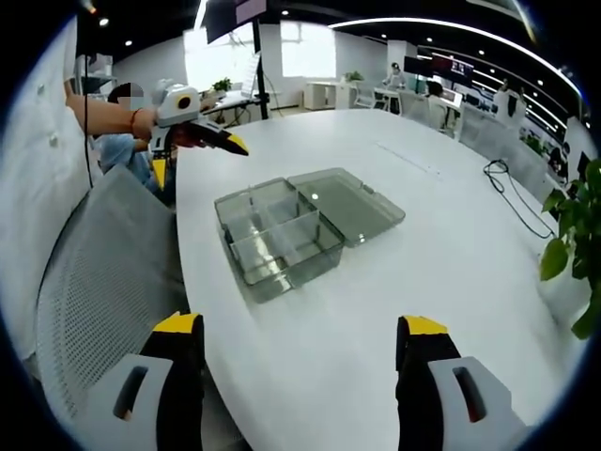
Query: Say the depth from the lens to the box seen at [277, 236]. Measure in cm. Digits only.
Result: 22.7
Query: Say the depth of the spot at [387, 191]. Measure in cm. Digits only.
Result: 35.5
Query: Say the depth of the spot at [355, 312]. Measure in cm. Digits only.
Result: 19.5
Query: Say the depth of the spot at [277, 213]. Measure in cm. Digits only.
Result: 27.6
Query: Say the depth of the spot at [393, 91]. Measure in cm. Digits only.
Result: 278.2
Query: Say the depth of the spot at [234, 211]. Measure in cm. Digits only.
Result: 29.0
